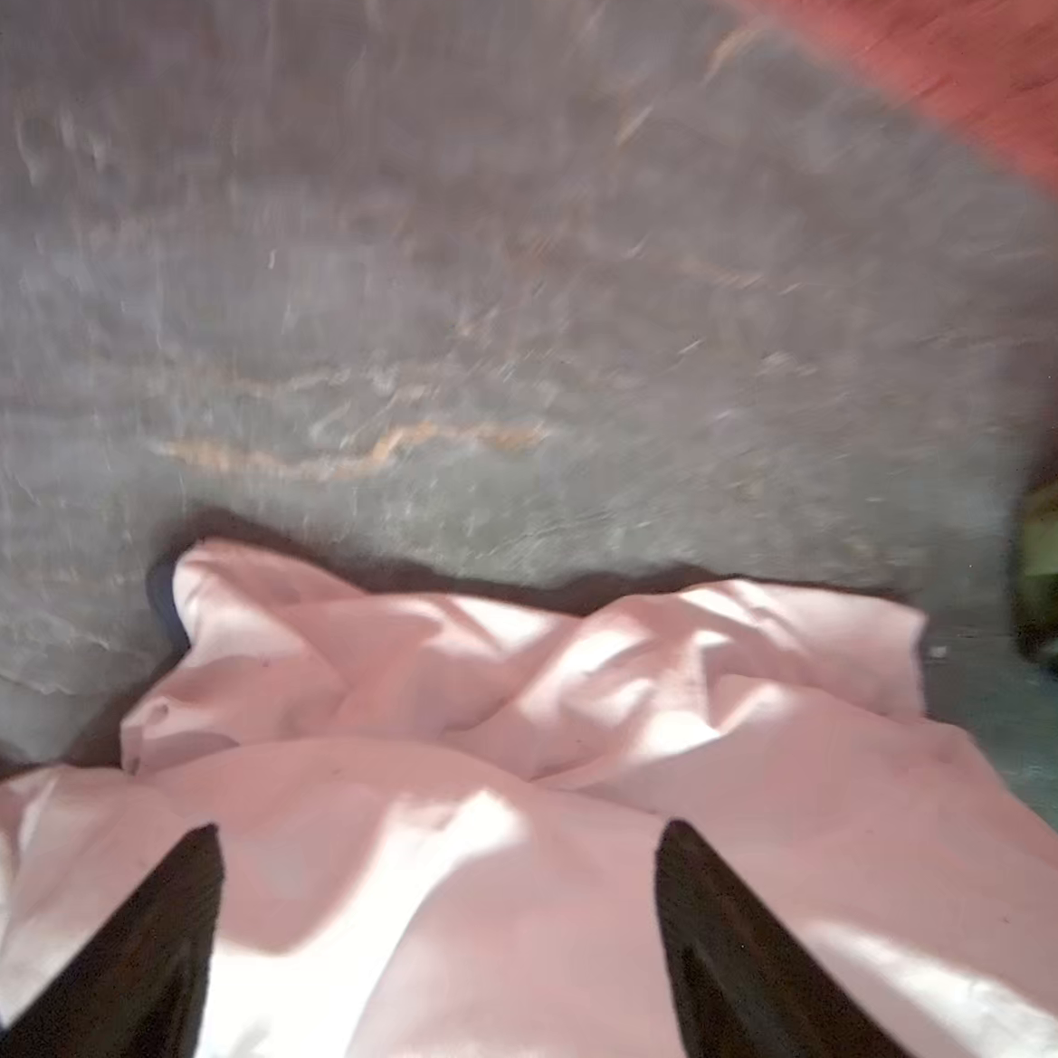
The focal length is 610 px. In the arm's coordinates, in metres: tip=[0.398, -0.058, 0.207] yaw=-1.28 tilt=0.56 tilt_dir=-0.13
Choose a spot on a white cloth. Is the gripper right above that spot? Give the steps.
White cloth: at (518, 724)
Spot straight below the gripper: (331, 655)
Error right in the image ≈ 0.080 m
Error up in the image ≈ -0.029 m
Image right, in the arm's axes = (cos(yaw), sin(yaw)) = (cos(-1.28), sin(-1.28)) = (0.287, -0.958)
Image up, in the arm's axes = (-sin(yaw), cos(yaw)) = (0.958, 0.287)
Move = error right × image right + error up × image up = 0.080 × (0.287, -0.958) + (-0.029) × (0.958, 0.287) = (-0.005, -0.085) m
Goal = tip + move = (0.398, -0.058) + (-0.005, -0.085) = (0.393, -0.143) m
Length of the move = √((-0.005)² + (-0.085)²) = 0.085 m
Lined up (within 0.02 m)? 0.085 ≥ 0.02, so no
